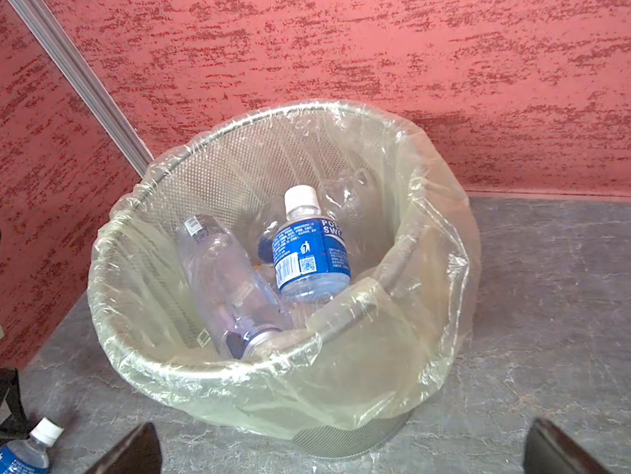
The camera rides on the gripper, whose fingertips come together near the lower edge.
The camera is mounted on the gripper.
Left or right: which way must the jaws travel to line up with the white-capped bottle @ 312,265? Left
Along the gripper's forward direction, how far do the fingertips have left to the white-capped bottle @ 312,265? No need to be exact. Approx. 7 inches
